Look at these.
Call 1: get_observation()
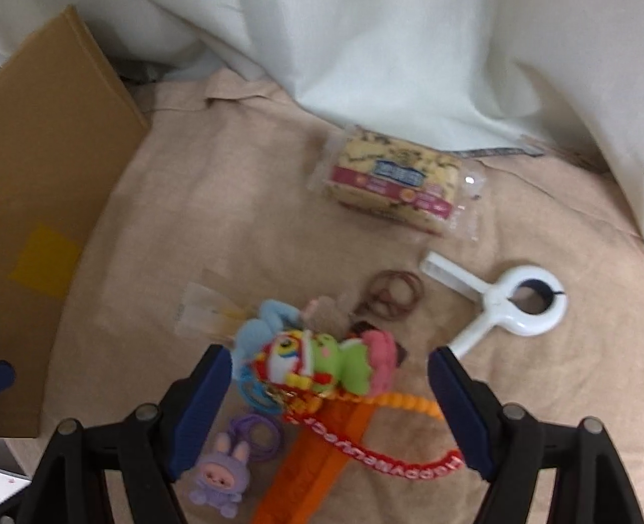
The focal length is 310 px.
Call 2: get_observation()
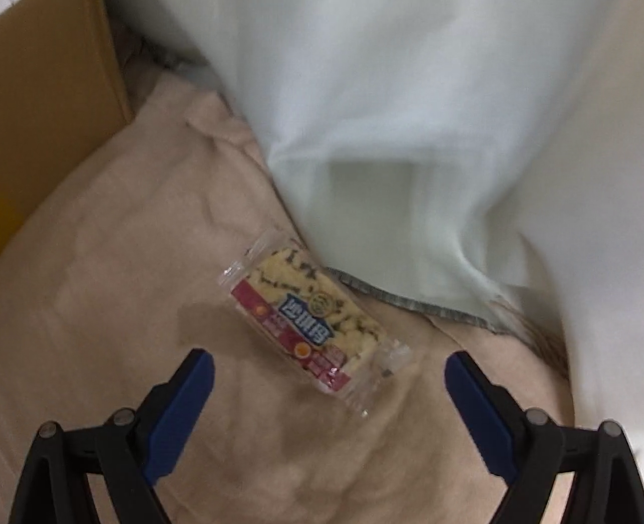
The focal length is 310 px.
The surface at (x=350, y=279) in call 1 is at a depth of 16.7 cm.
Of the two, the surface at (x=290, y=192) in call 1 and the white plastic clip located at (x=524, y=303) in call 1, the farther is the surface at (x=290, y=192) in call 1.
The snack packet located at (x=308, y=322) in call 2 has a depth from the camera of 13.0 cm.
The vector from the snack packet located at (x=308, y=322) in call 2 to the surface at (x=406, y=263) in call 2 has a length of 8.2 cm.
